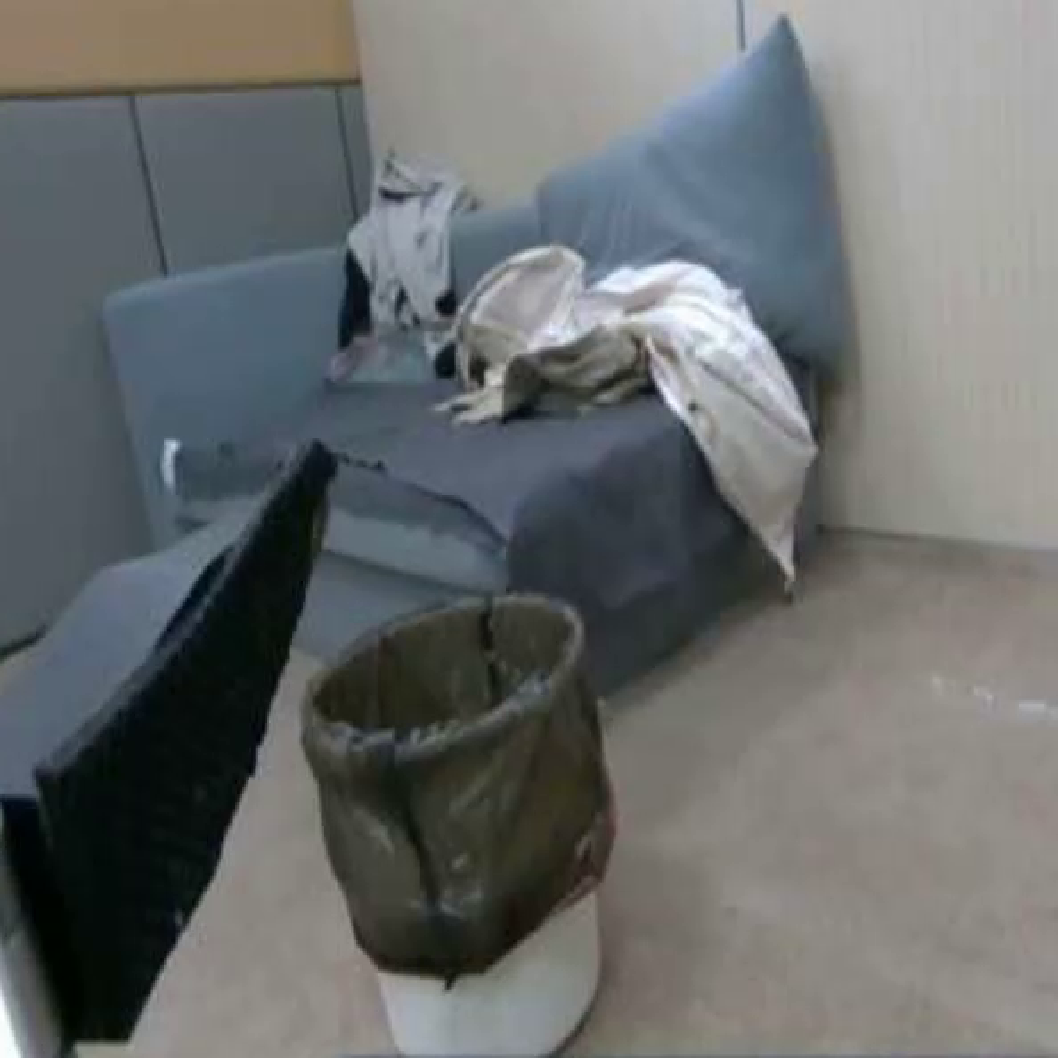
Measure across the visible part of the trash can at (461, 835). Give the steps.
Actual size: about 22.4 cm
Endpoints: (328, 860), (611, 807)
Size in the image = sqrt((611 - 328)^2 + (860 - 807)^2) = 288 px
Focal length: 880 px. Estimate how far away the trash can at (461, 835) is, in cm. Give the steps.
Distance = focal length * actual size / size in the image = 880 * 22.4 / 288 = 68.4 cm
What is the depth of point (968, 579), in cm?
139.4
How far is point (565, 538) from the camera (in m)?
1.115
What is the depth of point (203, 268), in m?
2.106
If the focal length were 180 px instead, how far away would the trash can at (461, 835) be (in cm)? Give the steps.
Distance = focal length * actual size / size in the image = 180 * 22.4 / 288 = 14.0 cm
